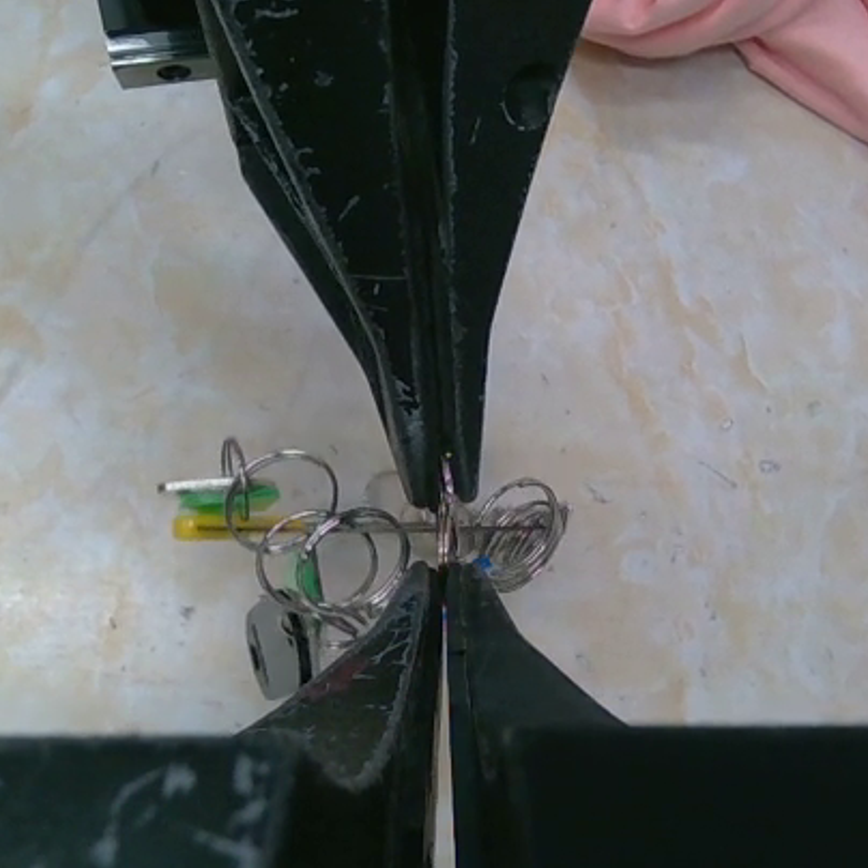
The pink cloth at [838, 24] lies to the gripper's right.
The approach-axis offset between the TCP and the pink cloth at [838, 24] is thirty-one centimetres.
